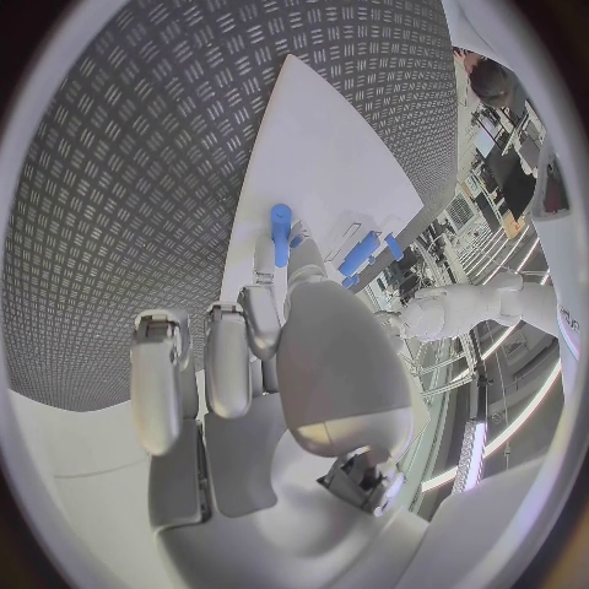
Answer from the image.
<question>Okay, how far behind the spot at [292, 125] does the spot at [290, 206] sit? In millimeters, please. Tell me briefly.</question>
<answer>Roughly 46 mm.</answer>
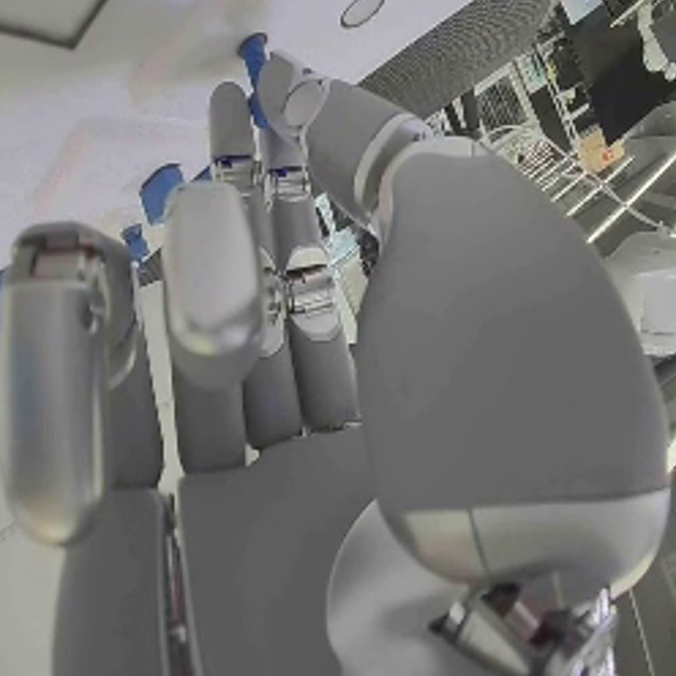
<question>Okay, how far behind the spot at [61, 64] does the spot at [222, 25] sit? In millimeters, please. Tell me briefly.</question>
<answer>Roughly 23 mm.</answer>
